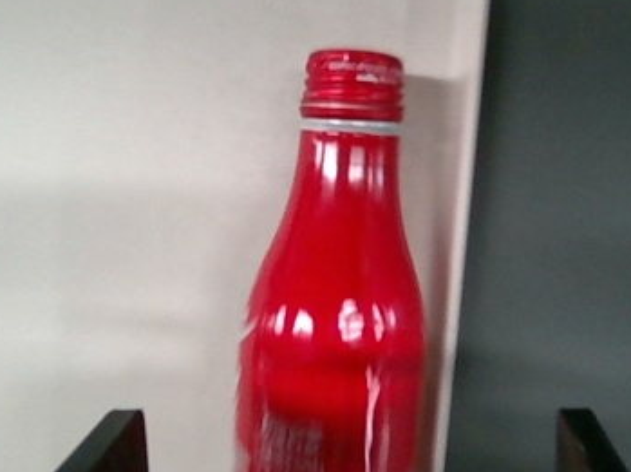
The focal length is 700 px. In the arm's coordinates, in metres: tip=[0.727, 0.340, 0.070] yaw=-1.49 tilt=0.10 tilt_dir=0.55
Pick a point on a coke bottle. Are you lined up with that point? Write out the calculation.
Coke bottle: at (329, 427)
Where the gripper would land: (362, 361)
Error right in the picture ~ -0.010 m
Error up in the picture ~ -0.019 m
Picture right, in the arm's axes = (cos(yaw), sin(yaw)) = (cos(-1.49), sin(-1.49)) = (0.081, -0.997)
Picture up, in the arm's axes = (-sin(yaw), cos(yaw)) = (0.997, 0.081)
Move = error right * picture right + error up * picture up = -0.010 * (0.081, -0.997) + (-0.019) * (0.997, 0.081) = (-0.020, 0.008) m
Goal = tip + move = (0.727, 0.340) + (-0.020, 0.008) = (0.707, 0.348) m
Length of the move = sqrt((-0.020)**2 + 0.008**2) = 0.022 m
Lined up (within 0.02 m)? 0.022 >= 0.02, so no
